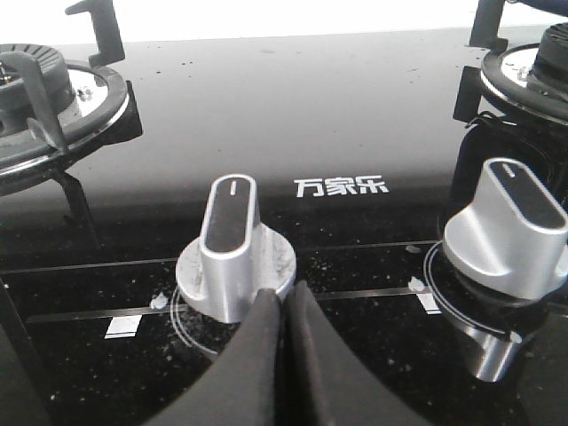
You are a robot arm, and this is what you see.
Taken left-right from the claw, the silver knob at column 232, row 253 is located 1.4cm to the left.
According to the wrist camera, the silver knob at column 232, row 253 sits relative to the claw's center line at 1.1cm up.
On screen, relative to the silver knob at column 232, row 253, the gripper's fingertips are lower.
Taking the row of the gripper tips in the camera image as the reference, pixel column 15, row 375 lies below it.
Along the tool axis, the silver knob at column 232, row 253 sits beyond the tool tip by 1.6cm.
